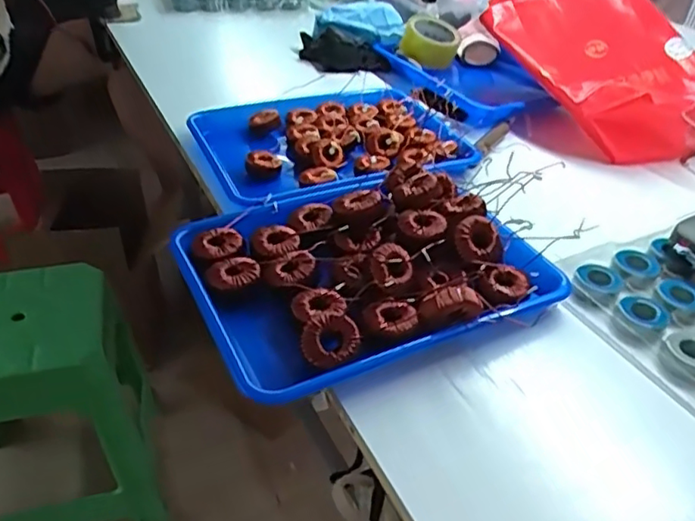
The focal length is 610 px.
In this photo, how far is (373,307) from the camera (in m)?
0.533

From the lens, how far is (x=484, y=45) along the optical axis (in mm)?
1033

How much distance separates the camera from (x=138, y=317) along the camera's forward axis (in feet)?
4.797

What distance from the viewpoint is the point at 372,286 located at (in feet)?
1.698

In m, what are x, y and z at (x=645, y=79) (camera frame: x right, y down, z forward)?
(0.437, -0.266, 0.888)

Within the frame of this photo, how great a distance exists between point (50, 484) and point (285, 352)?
1.021m

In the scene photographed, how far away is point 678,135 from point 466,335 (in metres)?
0.502

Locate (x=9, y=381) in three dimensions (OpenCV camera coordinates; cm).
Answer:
(-48.4, 17.3, 86.7)

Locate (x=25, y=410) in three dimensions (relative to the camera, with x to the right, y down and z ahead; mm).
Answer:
(-478, 222, 898)

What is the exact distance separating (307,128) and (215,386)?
3.046 feet

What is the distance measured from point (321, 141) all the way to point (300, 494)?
30.92 inches

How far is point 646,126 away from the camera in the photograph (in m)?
0.804

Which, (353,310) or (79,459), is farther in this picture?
(79,459)

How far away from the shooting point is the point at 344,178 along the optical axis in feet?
2.343

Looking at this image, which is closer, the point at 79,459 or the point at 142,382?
the point at 79,459

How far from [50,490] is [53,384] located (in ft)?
1.789

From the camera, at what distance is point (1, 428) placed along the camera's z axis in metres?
1.286

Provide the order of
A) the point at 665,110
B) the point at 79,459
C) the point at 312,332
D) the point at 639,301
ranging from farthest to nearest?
1. the point at 79,459
2. the point at 665,110
3. the point at 639,301
4. the point at 312,332

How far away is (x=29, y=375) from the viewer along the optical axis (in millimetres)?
860

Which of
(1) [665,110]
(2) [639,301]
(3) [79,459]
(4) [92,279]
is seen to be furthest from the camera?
(3) [79,459]

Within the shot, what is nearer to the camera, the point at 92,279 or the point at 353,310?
the point at 353,310

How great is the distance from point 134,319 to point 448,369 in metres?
1.110

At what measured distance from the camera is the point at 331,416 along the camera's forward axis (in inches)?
55.09
